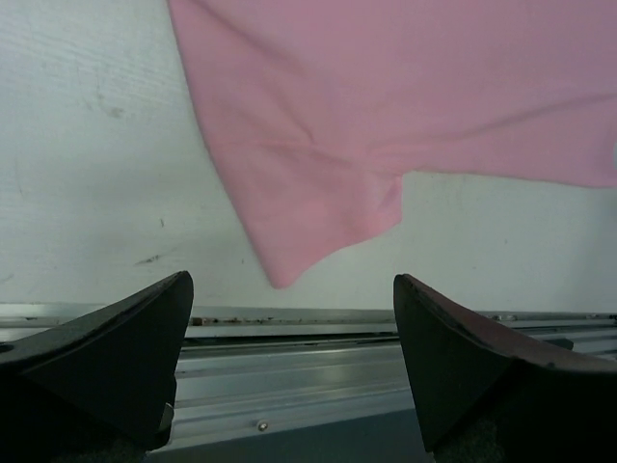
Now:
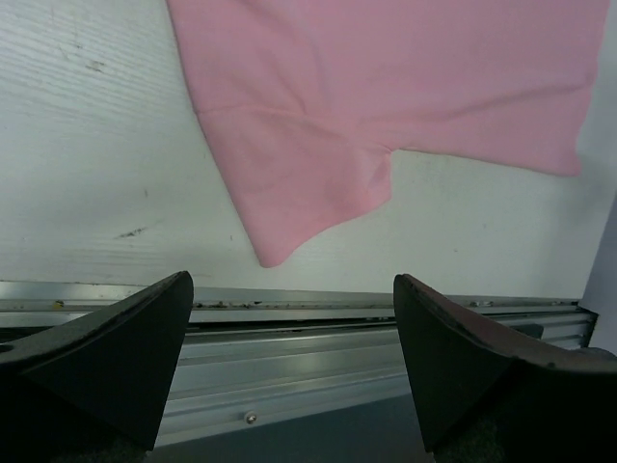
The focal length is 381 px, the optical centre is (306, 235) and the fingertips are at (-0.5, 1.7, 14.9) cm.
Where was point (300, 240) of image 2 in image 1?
[309, 262]
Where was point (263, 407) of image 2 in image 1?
[275, 416]
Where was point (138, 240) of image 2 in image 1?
[156, 266]
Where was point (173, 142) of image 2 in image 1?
[186, 176]
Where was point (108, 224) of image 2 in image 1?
[127, 253]
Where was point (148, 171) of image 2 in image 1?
[164, 203]
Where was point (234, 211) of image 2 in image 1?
[245, 237]
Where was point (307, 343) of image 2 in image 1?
[319, 357]
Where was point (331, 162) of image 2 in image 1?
[339, 188]
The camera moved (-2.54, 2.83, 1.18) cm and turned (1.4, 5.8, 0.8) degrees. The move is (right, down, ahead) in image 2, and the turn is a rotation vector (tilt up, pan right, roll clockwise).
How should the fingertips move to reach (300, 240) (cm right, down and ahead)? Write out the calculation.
Match in image 1: (309, 262)
Lens distortion: small
Without the rotation = (309, 262) rotated by (-1.4, -5.8, -0.8) degrees = (271, 272)
Parallax in y = 272 - 240 = 32 px
Pixels from centre = 272 - 235 = 37 px
Depth = (focal length × move down - pixels from centre × move ahead) / parallax = (381 × 2.83 - 37 × 1.18) / 32 = (1078.23 - 43.66) / 32 = 1034.57 / 32 = 32.3 cm
Right of the camera = (x - centre x) × depth / focal length = (300 - 306) × 32.3 / 381 = -0.5 cm
Down from the camera = (y - centre y) × depth / focal length = (240 - 235) × 32.3 / 381 = 0.4 cm
From the fingertips = (right, down, depth) - fingertips = (-0.5, 0.4, 32.3) - (-0.5, 1.7, 14.9) = (0.0, -1.3, 17.4) cm
Between the fingers? no
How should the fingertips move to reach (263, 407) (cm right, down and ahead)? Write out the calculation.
Match in image 1: (275, 416)
Lens distortion: small
Without the rotation = (275, 416) rotated by (-1.4, -5.8, -0.8) degrees = (238, 431)
Parallax in x = 238 - 263 = -25 px
Pixels from centre = 238 - 306 = -68 px
Depth = (focal length × move right - pixels from centre × move ahead) / parallax = (381 × (-2.54) - (-68) × 1.18) / (-25) = (-967.74 - (-80.24)) / (-25) = -887.5 / (-25) = 35.5 cm
Right of the camera = (x - centre x) × depth / focal length = (263 - 306) × 35.5 / 381 = -4.0 cm
Down from the camera = (y - centre y) × depth / focal length = (407 - 235) × 35.5 / 381 = 16.0 cm
From the fingertips = (right, down, depth) - fingertips = (-4.0, 16.0, 35.5) - (-0.5, 1.7, 14.9) = (-3.5, 14.3, 20.6) cm
Between the fingers? no
